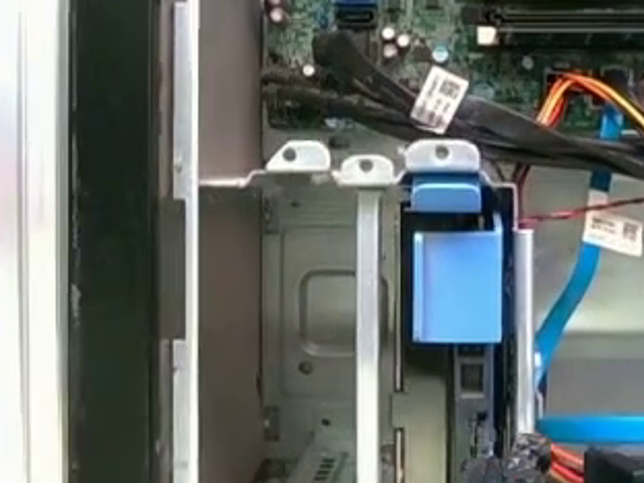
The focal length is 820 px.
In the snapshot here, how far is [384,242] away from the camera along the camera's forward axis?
203 mm

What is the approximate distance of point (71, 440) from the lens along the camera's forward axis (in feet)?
0.632

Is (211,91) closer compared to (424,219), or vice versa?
(424,219)

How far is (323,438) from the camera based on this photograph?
1.169 feet

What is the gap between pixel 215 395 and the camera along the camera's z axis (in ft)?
0.940

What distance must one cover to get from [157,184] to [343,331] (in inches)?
7.04

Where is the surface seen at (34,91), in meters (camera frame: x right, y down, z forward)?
(-0.124, -0.066, 0.374)

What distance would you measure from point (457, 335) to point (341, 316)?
0.163m

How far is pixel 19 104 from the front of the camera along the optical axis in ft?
1.232

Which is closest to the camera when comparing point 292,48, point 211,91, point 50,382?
point 211,91

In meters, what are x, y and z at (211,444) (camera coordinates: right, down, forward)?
(-0.034, 0.065, 0.277)

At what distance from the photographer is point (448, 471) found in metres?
0.201

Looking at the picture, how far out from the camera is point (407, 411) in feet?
0.660

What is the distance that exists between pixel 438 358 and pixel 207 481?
4.19 inches

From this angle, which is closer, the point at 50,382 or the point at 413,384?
the point at 413,384

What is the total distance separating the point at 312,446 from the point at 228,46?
170 millimetres

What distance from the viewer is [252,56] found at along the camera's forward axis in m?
0.324
